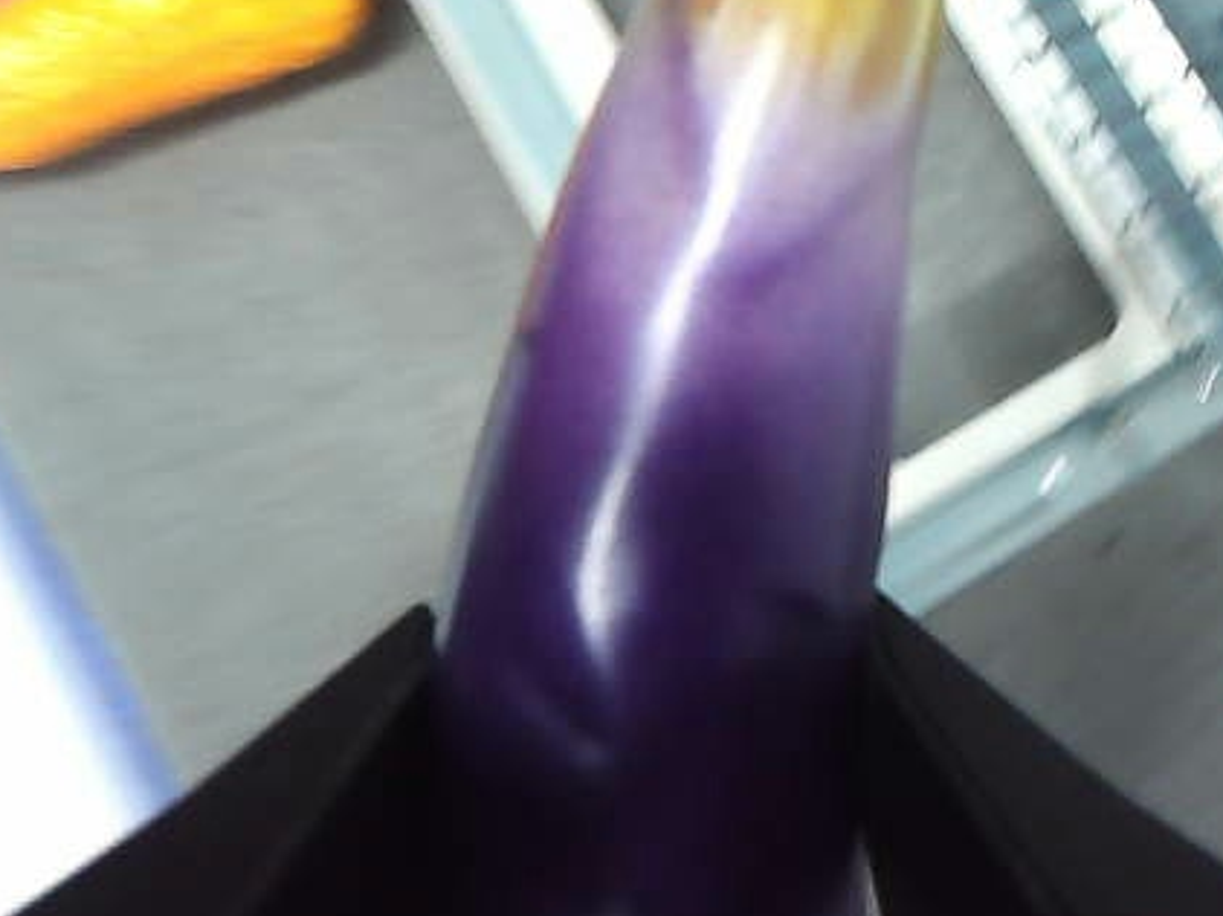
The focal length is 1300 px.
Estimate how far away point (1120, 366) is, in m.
0.39
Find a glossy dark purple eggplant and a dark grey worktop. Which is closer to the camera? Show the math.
Glossy dark purple eggplant: at (702, 479), depth ≈ 9.0 cm
Dark grey worktop: at (241, 337), depth ≈ 35.7 cm
Compare the depths: 9.0 < 35.7
Closer to the camera: glossy dark purple eggplant
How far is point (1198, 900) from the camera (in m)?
0.07
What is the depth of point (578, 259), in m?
0.10
